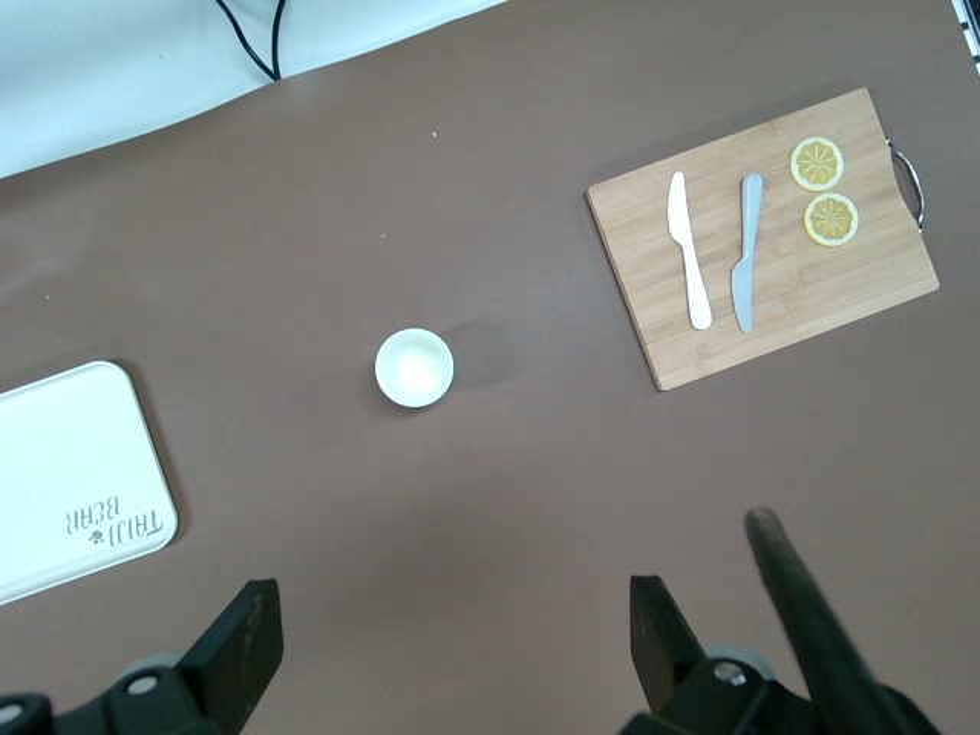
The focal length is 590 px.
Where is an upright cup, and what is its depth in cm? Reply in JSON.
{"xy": [414, 368], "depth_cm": 59.0}
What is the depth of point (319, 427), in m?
0.660
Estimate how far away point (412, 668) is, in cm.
65.6
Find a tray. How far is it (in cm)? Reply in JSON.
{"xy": [77, 476], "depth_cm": 65.6}
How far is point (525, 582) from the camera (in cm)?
65.6
